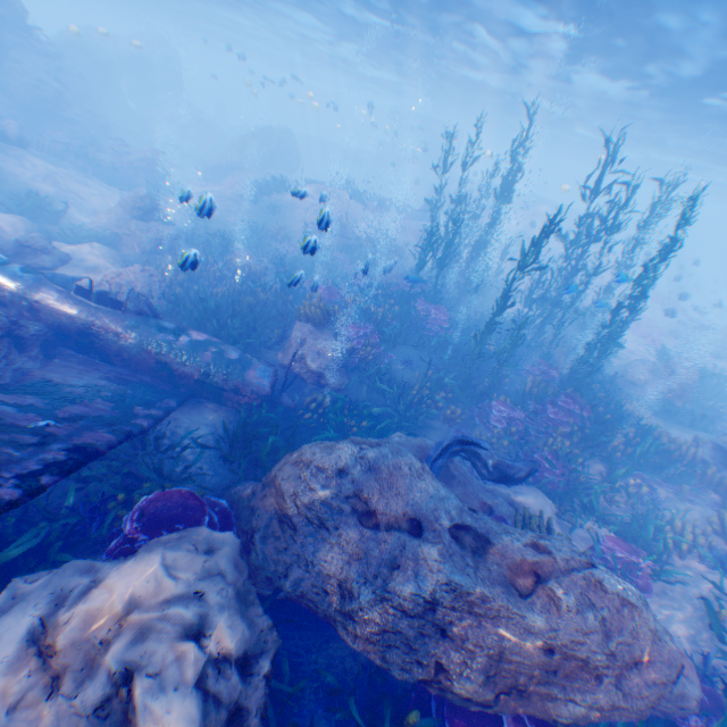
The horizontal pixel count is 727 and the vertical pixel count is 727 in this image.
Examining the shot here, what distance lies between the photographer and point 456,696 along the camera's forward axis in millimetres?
4602

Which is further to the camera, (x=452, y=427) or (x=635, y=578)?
(x=452, y=427)

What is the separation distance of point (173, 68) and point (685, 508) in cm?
5159

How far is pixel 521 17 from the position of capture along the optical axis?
16.1 meters

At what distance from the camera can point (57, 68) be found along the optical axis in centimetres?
2280

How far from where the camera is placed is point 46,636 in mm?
3648

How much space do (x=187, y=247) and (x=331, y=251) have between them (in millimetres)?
7504

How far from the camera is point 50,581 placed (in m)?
4.01

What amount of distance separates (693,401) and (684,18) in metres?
15.3

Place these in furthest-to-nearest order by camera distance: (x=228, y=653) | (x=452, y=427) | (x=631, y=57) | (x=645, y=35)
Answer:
(x=631, y=57)
(x=645, y=35)
(x=452, y=427)
(x=228, y=653)

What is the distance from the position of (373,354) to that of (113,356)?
700 centimetres

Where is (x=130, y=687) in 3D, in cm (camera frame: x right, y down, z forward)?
(-200, 278, 311)

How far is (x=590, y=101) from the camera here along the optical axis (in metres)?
24.7

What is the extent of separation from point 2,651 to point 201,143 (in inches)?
1762

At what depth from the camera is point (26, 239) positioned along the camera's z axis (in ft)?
34.2

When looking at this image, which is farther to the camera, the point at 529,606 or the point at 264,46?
the point at 264,46

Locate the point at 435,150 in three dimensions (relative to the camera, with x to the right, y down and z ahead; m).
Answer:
(8.55, -25.25, 43.09)

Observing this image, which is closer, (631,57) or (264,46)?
(631,57)

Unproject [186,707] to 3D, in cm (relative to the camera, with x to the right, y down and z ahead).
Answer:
(-144, 280, 296)

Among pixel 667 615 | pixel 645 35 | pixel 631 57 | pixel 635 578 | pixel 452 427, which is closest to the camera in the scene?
pixel 667 615

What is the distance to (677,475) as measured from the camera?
9711 millimetres

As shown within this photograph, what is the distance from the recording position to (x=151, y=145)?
3378cm

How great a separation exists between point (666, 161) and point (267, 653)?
5038 centimetres
